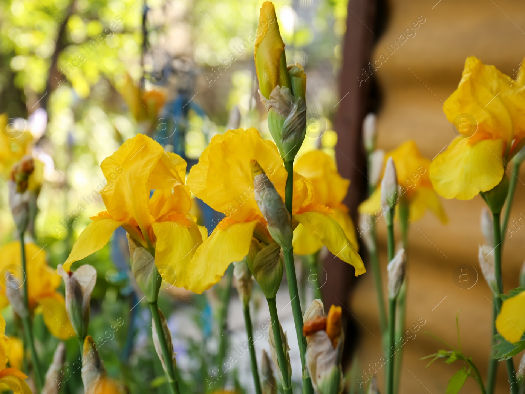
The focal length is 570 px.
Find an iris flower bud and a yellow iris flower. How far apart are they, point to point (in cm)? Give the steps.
Iris flower bud: pixel (78, 296), depth ~ 33.2 cm
Yellow iris flower: pixel (243, 208), depth ~ 30.6 cm
Difference across the image ~ 10.9 cm
Depth difference = 33.2 - 30.6 = 2.6 cm
Straight-line distance = sqrt(difference across the image**2 + depth difference**2) = sqrt(10.9**2 + 2.6**2) = 11.2 cm
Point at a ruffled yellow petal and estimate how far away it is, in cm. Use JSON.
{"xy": [236, 173], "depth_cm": 30.9}
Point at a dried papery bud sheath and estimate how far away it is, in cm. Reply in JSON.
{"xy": [272, 207], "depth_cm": 26.7}
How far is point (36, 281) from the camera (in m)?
0.49
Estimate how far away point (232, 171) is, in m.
0.31
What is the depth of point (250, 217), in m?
0.31
